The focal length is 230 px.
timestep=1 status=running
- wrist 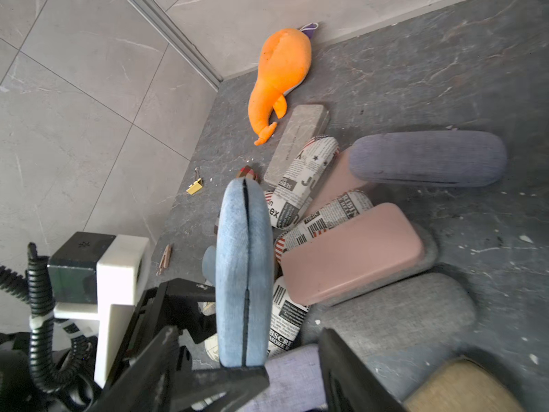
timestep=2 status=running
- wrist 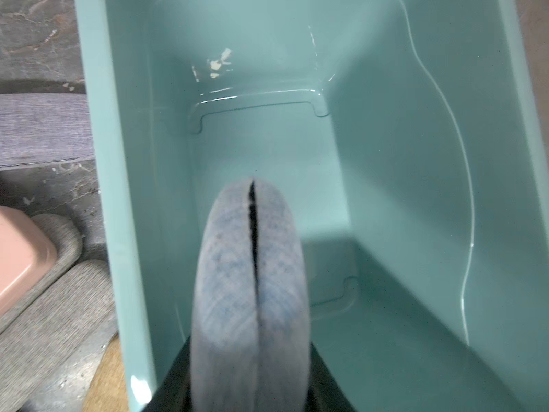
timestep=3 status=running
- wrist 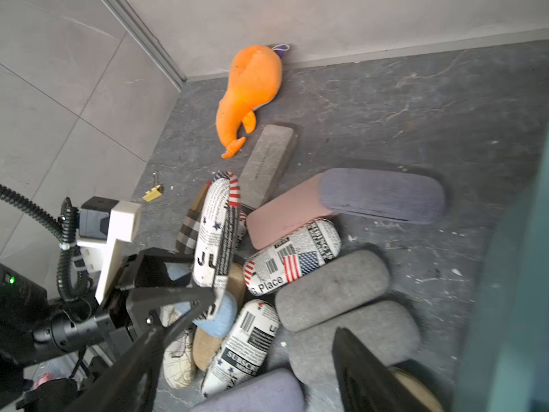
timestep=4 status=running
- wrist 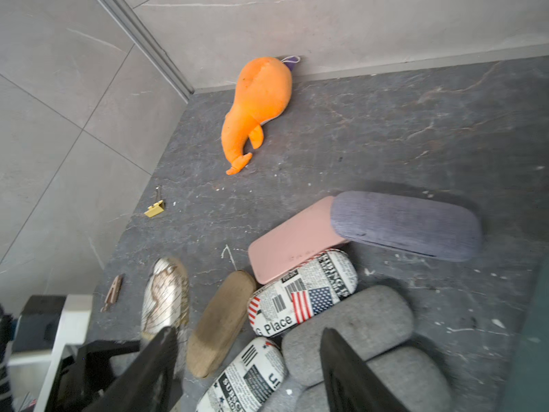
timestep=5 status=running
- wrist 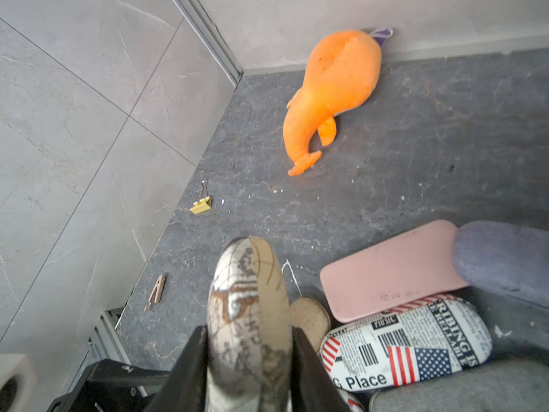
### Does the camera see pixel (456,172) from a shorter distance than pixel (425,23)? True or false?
True

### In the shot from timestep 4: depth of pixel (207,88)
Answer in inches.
27.4 inches

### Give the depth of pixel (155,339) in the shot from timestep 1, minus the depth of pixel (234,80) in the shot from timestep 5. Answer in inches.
-24.1 inches

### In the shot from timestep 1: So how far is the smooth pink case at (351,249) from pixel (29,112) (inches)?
28.0 inches

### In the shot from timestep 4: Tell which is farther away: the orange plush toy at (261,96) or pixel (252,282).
The orange plush toy at (261,96)

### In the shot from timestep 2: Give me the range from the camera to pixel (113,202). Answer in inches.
3.6 inches

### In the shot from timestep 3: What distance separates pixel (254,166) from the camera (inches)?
17.6 inches

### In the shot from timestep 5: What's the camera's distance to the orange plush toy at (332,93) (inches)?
15.0 inches

